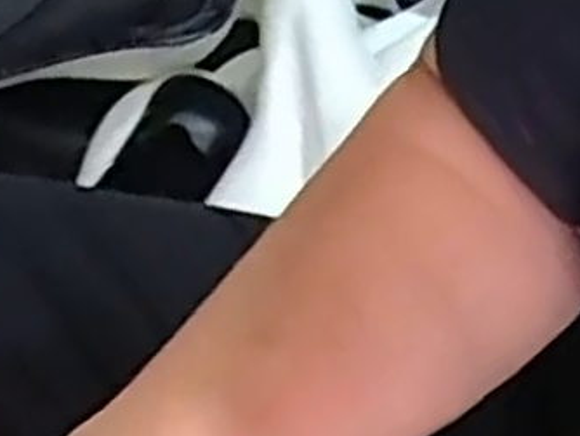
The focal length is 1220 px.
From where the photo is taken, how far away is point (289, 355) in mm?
311

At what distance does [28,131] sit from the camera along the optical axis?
744mm

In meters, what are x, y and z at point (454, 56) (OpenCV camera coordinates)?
(0.048, -0.048, 0.357)

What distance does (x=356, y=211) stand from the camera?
0.341 metres

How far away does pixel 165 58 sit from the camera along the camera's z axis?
654mm

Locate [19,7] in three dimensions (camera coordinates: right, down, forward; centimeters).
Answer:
(-14.5, -11.3, 66.4)

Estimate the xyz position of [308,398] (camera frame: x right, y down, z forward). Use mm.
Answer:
(5, 45, 310)

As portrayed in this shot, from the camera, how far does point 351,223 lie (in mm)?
337

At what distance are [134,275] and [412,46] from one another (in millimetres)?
311

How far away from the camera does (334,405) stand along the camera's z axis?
313 millimetres

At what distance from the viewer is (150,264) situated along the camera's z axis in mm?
498

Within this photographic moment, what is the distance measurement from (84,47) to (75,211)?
194 mm

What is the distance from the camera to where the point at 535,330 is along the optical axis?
36.3 cm

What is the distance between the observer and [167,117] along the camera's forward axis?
2.194ft

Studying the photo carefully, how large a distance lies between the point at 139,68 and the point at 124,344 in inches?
8.18
